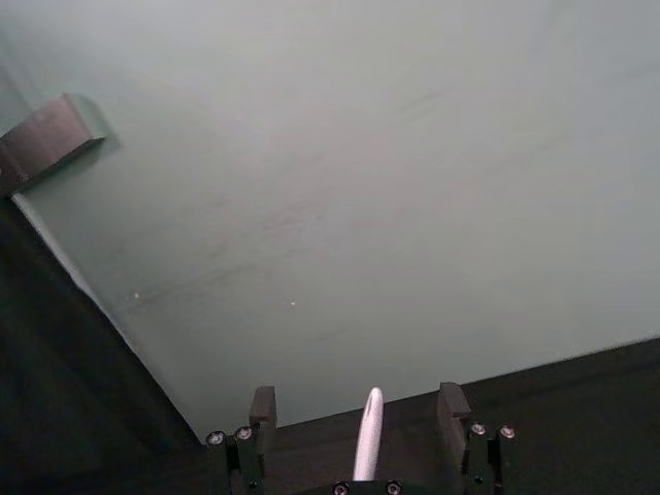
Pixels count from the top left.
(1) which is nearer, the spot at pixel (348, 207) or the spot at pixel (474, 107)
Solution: spot at pixel (474, 107)
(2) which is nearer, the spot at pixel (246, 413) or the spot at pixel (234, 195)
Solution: spot at pixel (234, 195)
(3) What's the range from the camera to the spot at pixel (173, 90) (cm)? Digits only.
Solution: 69.3
